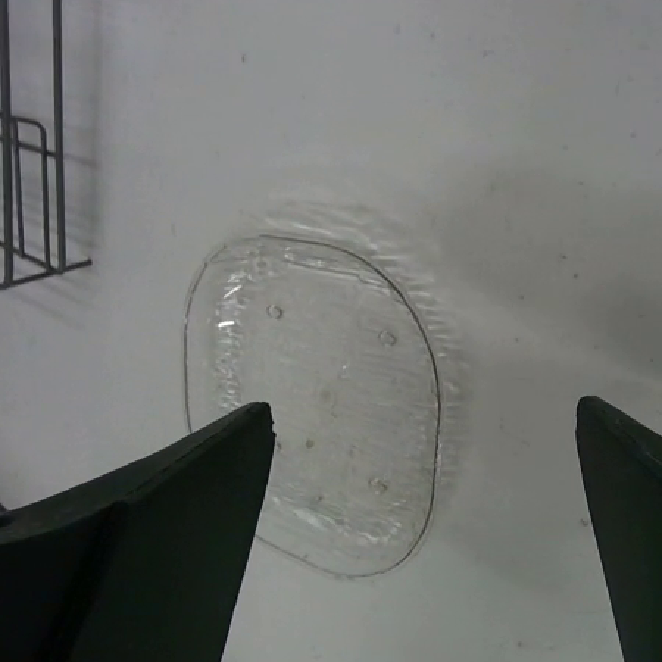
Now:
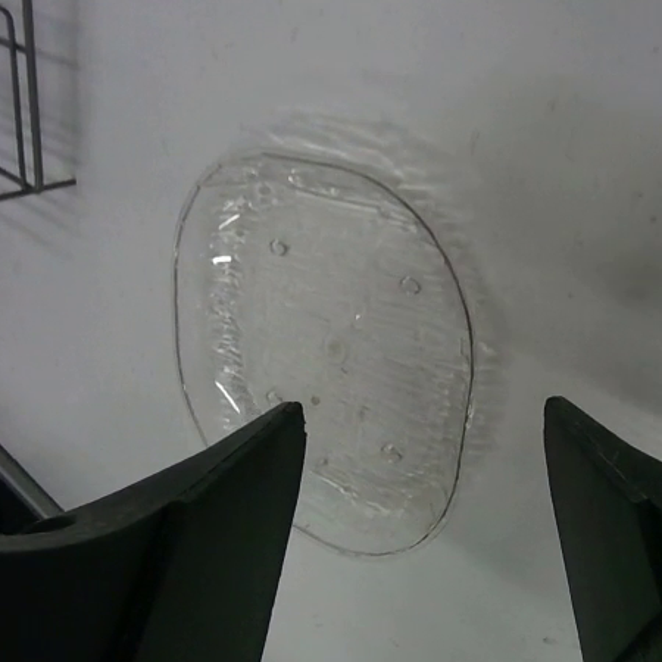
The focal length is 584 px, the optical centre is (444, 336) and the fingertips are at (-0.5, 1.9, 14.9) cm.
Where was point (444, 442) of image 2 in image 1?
[422, 472]
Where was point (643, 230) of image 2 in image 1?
[579, 283]
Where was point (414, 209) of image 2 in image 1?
[385, 275]
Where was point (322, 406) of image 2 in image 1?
[316, 449]
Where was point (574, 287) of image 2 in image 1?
[520, 332]
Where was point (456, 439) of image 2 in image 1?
[431, 468]
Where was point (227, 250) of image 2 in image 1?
[230, 316]
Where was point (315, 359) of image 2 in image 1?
[308, 407]
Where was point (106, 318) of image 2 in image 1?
[118, 382]
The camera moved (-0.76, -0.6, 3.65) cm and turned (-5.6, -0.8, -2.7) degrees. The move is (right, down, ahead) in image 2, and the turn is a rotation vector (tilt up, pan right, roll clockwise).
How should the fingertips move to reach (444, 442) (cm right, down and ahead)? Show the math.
Same point in image 1: (422, 472)
Lens distortion: small
Without the rotation = (422, 472) rotated by (5.6, 0.8, 2.7) degrees = (426, 412)
Parallax in y = 412 − 442 = -30 px
Pixels from centre = 412 − 336 = 76 px
Depth = (focal length × move down − pixels from centre × move ahead) / parallax = (584 × (-0.6) − 76 × 3.65) / (-30) = (-350.4 − 277.4) / (-30) = -627.8 / (-30) = 20.9 cm
Right of the camera = (x − centre x) × depth / focal length = (444 − 444) × 20.9 / 584 = 0.0 cm
Down from the camera = (y − centre y) × depth / focal length = (442 − 336) × 20.9 / 584 = 3.8 cm
From the fingertips = (right, down, depth) − fingertips = (0.0, 3.8, 20.9) − (-0.5, 1.9, 14.9) = (0.5, 1.9, 6.0) cm
Is that point where the fingertips would close? no
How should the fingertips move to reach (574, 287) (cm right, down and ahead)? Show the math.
Same point in image 1: (520, 332)
Lens distortion: small
Without the rotation = (520, 332) rotated by (5.6, 0.8, 2.7) degrees = (530, 278)
Parallax in x = 530 − 574 = -44 px
Pixels from centre = 530 − 444 = 86 px
Depth = (focal length × move right − pixels from centre × move ahead) / parallax = (584 × (-0.76) − 86 × 3.65) / (-44) = (-443.84 − 313.9) / (-44) = -757.74 / (-44) = 17.2 cm
Right of the camera = (x − centre x) × depth / focal length = (574 − 444) × 17.2 / 584 = 3.8 cm
Down from the camera = (y − centre y) × depth / focal length = (287 − 336) × 17.2 / 584 = -1.4 cm
From the fingertips = (right, down, depth) − fingertips = (3.8, -1.4, 17.2) − (-0.5, 1.9, 14.9) = (4.3, -3.3, 2.3) cm
Is that point where the fingertips would close? no
